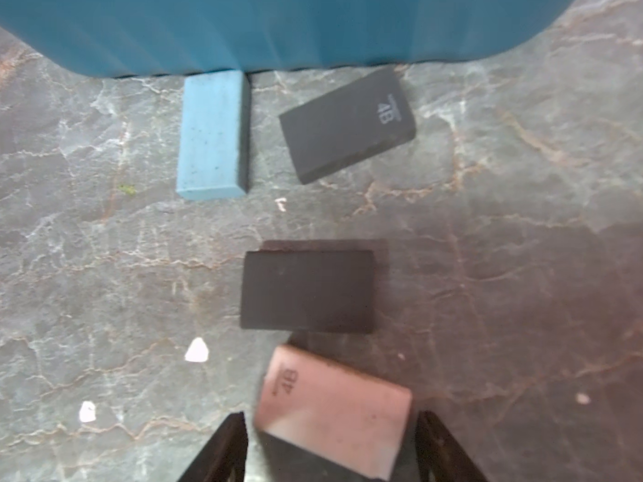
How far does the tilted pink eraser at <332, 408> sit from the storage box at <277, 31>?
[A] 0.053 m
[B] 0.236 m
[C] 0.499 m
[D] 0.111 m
D
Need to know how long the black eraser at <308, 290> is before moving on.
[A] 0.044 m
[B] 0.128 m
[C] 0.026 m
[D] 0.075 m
A
